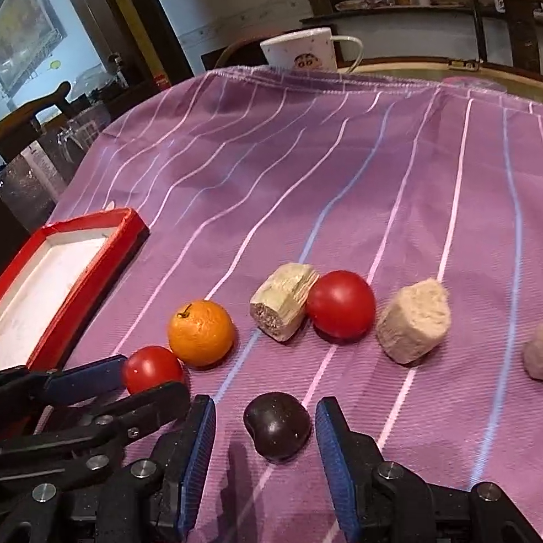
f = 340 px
> Width of the larger red fruit seen at [339, 303] please. No need to be exact.
approximately 33 mm
> distance camera the larger red fruit seen at [339, 303]
No need to be exact.
approximately 150 mm
> Next, the distance between the red-rimmed tray seen at [30, 321] and the white mug seen at [309, 49]. No need to be exact.
approximately 460 mm
